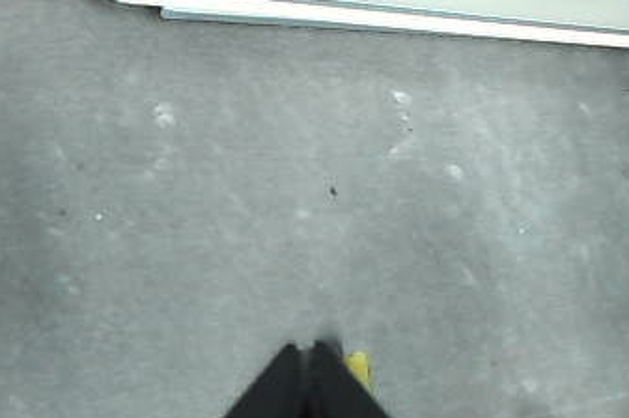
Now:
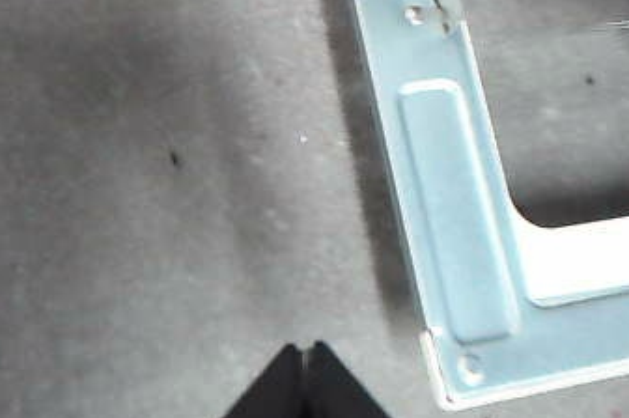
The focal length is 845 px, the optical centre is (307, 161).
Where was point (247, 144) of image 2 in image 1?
[47, 218]
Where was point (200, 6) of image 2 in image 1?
[14, 97]
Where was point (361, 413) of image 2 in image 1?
on the gripper
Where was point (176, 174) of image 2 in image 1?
out of view
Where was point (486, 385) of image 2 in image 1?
out of view
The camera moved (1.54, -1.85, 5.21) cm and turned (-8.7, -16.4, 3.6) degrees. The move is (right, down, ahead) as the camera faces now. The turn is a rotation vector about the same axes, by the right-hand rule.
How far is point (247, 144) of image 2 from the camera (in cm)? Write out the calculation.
In image 1: (47, 218)
Lens distortion: small
Without the rotation = (47, 218) rotated by (8.7, 16.4, -3.6) degrees = (297, 97)
Parallax in x = 297 - 247 = 50 px
Pixels from centre = 297 - 307 = -10 px
Depth = (focal length * move right - pixels from centre * move ahead) / parallax = (845 * 1.54 - (-10) * 5.21) / 50 = (1301.3 - (-52.1)) / 50 = 1353.4 / 50 = 27.1 cm
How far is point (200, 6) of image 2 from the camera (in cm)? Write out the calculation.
In image 1: (14, 97)
Lens distortion: small
Without the rotation = (14, 97) rotated by (8.7, 16.4, -3.6) degrees = (256, -17)
Parallax in x = 256 - 200 = 56 px
Pixels from centre = 256 - 307 = -51 px
Depth = (focal length * move right - pixels from centre * move ahead) / parallax = (845 * 1.54 - (-51) * 5.21) / 56 = (1301.3 - (-265.71)) / 56 = 1567.01 / 56 = 28.0 cm
